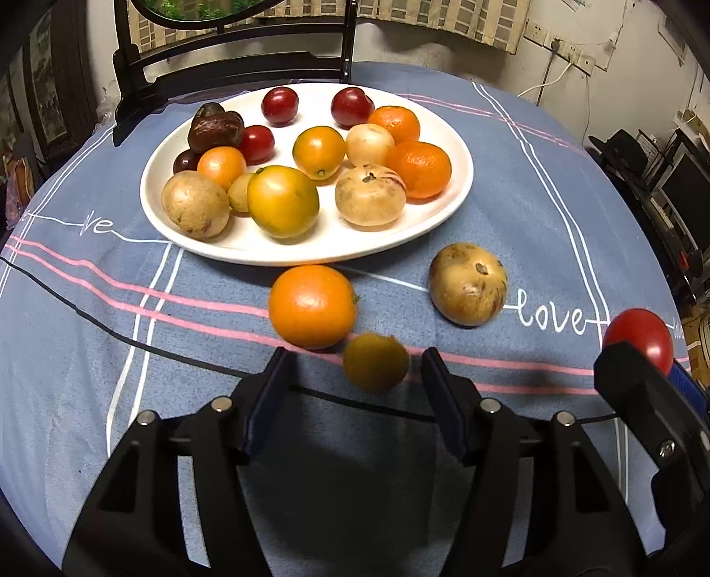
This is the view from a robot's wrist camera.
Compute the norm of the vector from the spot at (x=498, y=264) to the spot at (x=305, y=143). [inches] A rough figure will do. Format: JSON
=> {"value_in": 6}
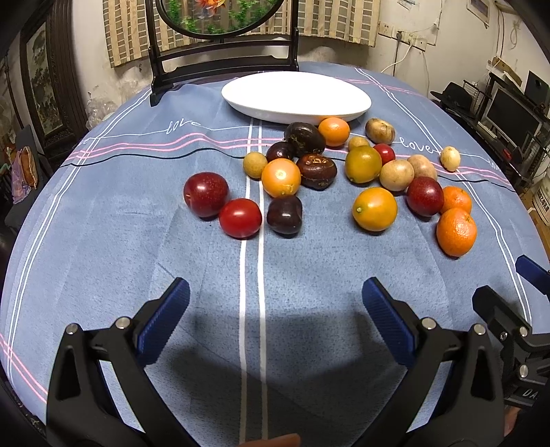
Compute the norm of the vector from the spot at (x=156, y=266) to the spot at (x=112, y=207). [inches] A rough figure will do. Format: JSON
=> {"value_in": 4}
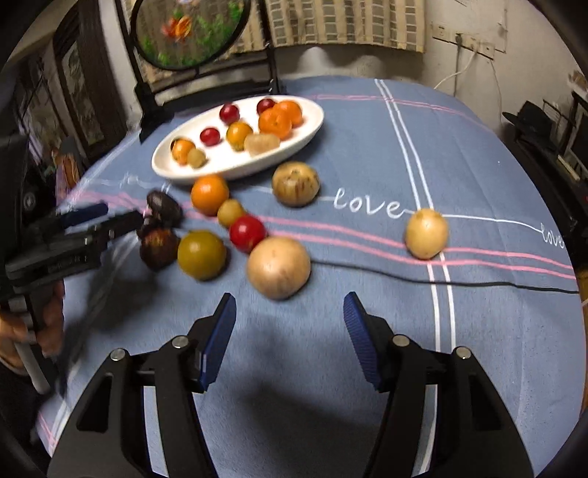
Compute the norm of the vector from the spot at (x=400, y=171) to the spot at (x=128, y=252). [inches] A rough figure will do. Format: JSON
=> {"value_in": 12}
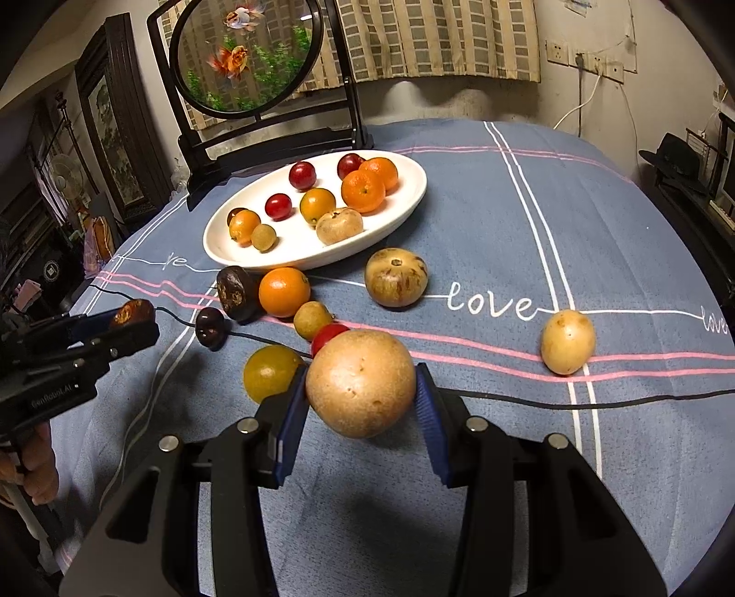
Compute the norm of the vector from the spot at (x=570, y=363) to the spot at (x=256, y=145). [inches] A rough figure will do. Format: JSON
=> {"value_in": 21}
